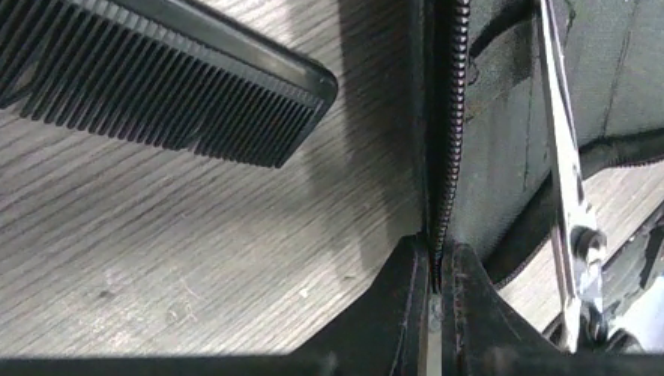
**Point (371, 215) from point (193, 122), distance in cm? Return JSON.**
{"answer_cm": 6.3}

**Range to point (625, 288) in cm? Return JSON.**
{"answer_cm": 41.0}

**What is the depth value of point (371, 215) in cm? Return JSON.**
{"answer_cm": 15.7}

**checking depth order, point (619, 59) or point (574, 278) nearer the camera? Return JSON.**
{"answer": "point (574, 278)"}

**From the camera's viewpoint, is point (193, 122) closer in than point (212, 333)? Return JSON.**
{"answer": true}

**Camera-to-point (164, 179) range in cm? Return JSON.**
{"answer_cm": 11.0}

